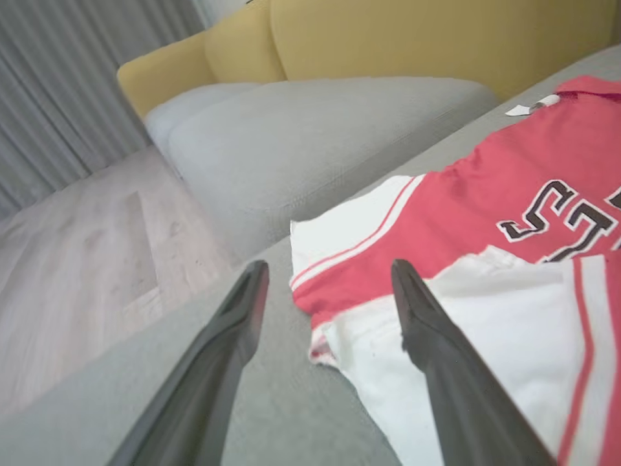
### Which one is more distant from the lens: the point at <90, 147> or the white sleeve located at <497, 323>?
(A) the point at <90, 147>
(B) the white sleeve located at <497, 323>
(A) the point at <90, 147>

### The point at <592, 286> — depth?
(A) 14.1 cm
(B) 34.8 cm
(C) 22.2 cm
(A) 14.1 cm

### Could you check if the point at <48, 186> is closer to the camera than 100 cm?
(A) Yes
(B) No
(B) No

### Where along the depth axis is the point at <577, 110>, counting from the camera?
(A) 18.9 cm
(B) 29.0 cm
(B) 29.0 cm

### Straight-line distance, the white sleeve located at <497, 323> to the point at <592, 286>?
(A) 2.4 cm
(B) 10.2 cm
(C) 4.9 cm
(C) 4.9 cm

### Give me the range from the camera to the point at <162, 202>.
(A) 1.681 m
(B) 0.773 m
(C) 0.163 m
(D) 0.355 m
(A) 1.681 m

